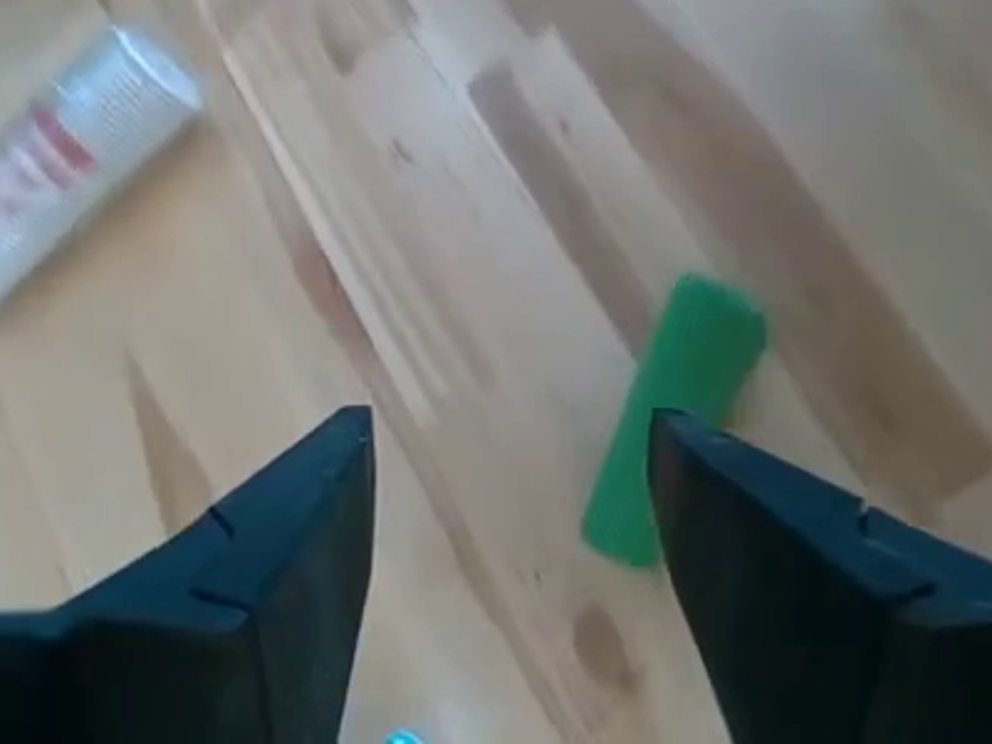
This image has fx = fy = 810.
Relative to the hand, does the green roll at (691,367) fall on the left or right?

right

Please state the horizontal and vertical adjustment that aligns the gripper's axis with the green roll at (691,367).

right: 7.3 cm, then down: 6.3 cm

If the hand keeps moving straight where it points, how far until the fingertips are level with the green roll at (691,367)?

approx. 15.5 cm

